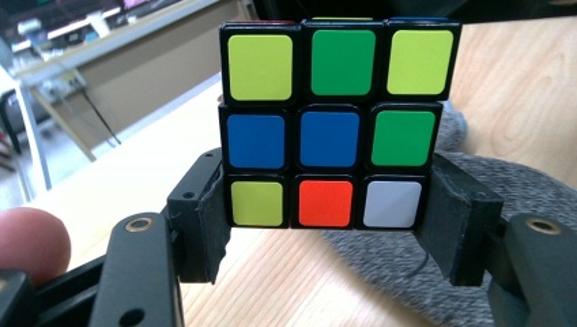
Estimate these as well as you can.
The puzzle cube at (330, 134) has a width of 5.9 centimetres.
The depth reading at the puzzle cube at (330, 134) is 8.1 centimetres.
